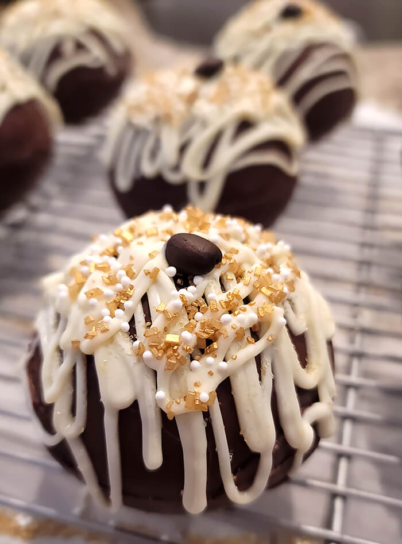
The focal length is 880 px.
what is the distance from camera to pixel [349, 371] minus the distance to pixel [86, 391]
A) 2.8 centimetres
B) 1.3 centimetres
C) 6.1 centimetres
C
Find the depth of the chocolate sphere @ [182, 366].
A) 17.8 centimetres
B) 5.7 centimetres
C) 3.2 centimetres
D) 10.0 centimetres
A
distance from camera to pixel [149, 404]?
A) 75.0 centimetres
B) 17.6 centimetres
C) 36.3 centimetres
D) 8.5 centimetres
B
